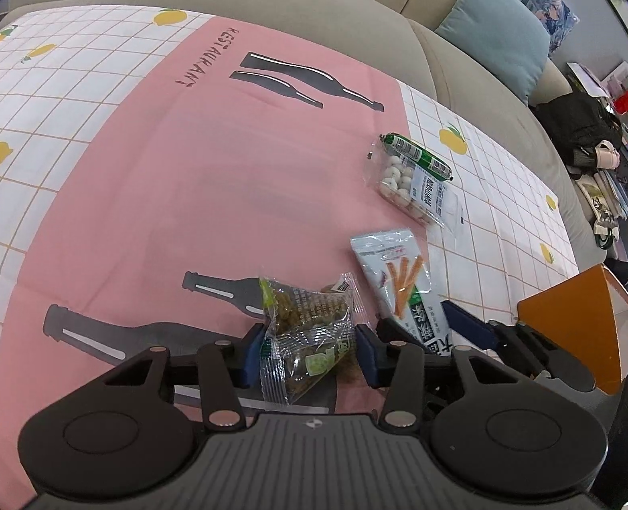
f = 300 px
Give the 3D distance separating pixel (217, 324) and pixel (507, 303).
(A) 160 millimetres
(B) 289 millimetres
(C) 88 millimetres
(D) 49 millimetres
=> B
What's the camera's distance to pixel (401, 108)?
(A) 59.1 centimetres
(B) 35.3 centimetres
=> B
